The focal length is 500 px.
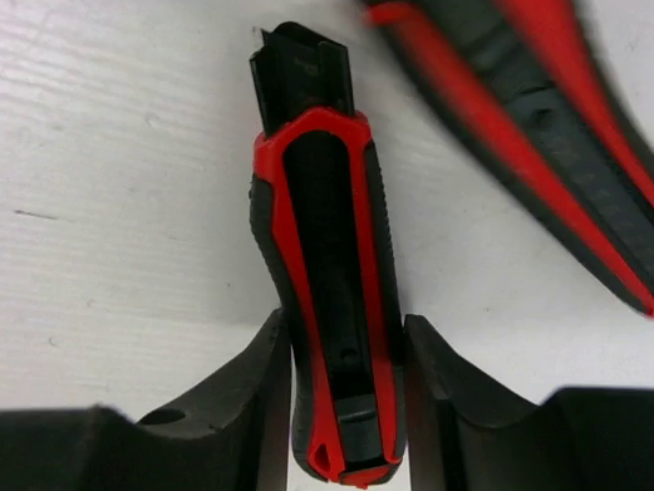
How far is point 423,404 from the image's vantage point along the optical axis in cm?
7.7

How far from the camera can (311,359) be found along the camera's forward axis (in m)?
0.134

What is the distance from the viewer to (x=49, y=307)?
0.144 m

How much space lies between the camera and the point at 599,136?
11.0cm

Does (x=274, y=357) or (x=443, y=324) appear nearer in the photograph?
(x=274, y=357)

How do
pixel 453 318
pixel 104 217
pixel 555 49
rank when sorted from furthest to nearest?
pixel 453 318
pixel 104 217
pixel 555 49

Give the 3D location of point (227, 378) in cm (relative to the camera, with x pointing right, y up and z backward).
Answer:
(-1.8, -2.5, -9.3)

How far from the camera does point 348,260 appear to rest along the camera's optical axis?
12.3 centimetres

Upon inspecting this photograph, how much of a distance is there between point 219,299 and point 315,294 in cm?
3.6

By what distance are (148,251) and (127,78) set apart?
0.152 feet

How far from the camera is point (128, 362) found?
15.8 centimetres

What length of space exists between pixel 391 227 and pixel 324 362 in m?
0.041

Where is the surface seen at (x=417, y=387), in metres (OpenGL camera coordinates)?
(0.016, -0.025, -0.086)

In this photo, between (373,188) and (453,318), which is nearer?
(373,188)

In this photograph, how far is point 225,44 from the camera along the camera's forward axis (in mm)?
109

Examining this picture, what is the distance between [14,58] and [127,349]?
0.284ft

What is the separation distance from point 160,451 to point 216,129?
0.289 feet

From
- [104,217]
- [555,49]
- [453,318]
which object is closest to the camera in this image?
[555,49]

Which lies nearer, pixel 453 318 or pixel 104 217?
pixel 104 217

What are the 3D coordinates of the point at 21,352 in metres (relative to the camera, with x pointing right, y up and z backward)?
(-0.092, -0.032, -0.153)

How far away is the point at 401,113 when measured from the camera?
0.394 feet

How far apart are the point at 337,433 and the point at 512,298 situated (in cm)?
7.0

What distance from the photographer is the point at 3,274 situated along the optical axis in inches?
5.38
